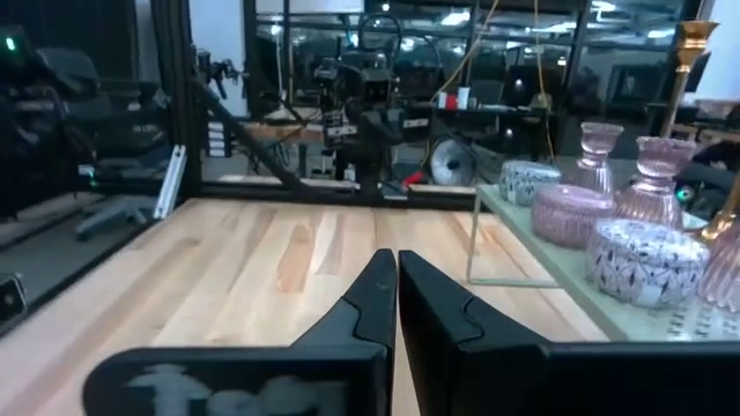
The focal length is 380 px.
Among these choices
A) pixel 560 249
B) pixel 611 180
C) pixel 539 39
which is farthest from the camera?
pixel 539 39

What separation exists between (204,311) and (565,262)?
366 millimetres

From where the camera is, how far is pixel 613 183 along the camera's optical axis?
0.394 meters

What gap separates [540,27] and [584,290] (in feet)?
12.401

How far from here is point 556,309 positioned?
18.21 inches

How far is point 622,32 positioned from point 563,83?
2.362ft

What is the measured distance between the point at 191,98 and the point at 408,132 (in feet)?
1.362

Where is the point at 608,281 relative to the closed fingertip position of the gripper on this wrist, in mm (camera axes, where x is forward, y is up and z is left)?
(125, -29, -141)

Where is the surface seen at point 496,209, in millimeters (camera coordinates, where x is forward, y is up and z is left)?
(409, -4, -140)

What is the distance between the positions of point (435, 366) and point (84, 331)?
0.435m

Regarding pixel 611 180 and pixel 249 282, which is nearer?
pixel 611 180

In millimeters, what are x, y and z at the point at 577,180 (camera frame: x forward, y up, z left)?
(402, 27, -226)

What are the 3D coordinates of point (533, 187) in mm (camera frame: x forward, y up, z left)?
(394, 19, -174)

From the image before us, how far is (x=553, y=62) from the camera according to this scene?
3424 mm

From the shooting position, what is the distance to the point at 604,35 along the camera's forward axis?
3424 mm

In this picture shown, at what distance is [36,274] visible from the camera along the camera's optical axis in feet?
1.534

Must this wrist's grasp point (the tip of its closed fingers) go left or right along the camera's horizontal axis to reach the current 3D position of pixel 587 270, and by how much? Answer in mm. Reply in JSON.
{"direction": "right", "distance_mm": 140}

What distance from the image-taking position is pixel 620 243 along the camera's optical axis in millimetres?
226

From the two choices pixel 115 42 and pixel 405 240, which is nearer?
pixel 405 240

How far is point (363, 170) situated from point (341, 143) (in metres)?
0.172

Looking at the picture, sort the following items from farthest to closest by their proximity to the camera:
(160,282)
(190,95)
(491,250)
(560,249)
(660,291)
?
1. (190,95)
2. (491,250)
3. (160,282)
4. (560,249)
5. (660,291)

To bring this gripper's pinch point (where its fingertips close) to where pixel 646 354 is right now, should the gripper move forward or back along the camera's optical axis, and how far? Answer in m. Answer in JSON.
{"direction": "back", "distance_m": 0.075}

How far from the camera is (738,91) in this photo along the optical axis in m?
3.334

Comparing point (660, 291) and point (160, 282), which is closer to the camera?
point (660, 291)

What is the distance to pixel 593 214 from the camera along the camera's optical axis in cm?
29.5

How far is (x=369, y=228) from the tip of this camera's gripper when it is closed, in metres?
0.561

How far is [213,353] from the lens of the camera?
0.115 ft
